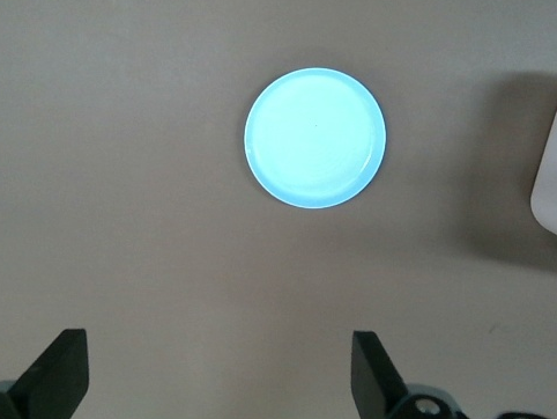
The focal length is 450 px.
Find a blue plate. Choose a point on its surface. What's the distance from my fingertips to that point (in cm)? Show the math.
Where the fingertips would meet: pixel (219, 356), depth ≈ 16.4 cm
Blue plate: pixel (314, 134), depth ≈ 60.5 cm
Ahead = object depth - fingertip depth = 60.5 - 16.4 = 44.1 cm
Right of the fingertips ≈ 10.1 cm
Down from the fingertips ≈ -13.2 cm
Distance = √(ahead² + right² + down²) = √(44.1² + 10.1² + (-13.2)²) = 47.1 cm
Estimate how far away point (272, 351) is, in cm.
66.9
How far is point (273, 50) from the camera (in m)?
0.595
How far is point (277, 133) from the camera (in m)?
0.607
